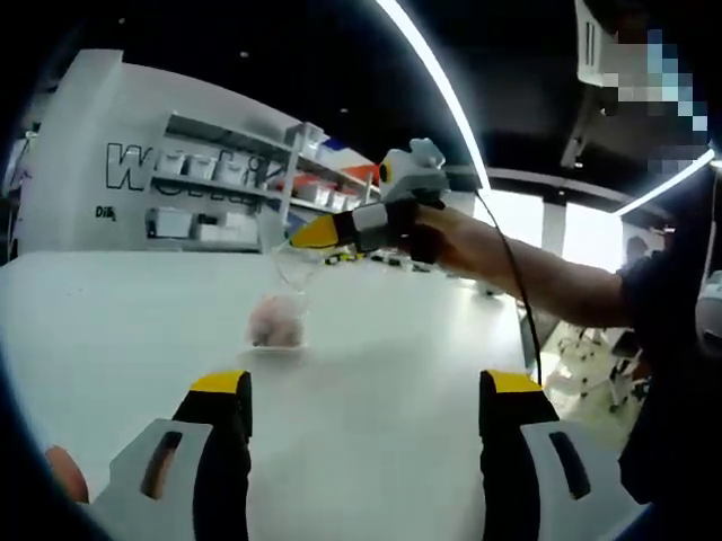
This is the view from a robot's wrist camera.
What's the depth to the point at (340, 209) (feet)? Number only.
10.6
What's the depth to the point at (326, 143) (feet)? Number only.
11.1
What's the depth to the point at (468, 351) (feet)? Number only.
1.2
